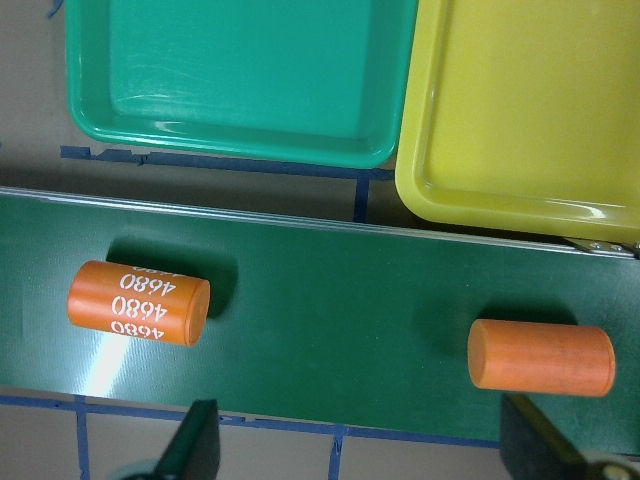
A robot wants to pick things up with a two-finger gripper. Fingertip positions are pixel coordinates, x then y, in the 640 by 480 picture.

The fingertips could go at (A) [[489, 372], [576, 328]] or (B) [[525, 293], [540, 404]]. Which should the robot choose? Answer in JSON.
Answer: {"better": "B", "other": "too_narrow"}

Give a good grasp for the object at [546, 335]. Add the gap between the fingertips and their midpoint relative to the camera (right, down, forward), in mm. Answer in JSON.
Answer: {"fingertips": [[524, 392], [541, 305]], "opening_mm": 65, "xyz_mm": [145, 76, 320]}

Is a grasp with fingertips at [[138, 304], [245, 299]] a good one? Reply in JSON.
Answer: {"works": false, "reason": "finger_hits_object"}

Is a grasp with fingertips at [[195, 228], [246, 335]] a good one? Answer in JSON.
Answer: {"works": false, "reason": "slips"}

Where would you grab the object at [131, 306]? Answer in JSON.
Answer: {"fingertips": [[155, 244], [205, 350]]}

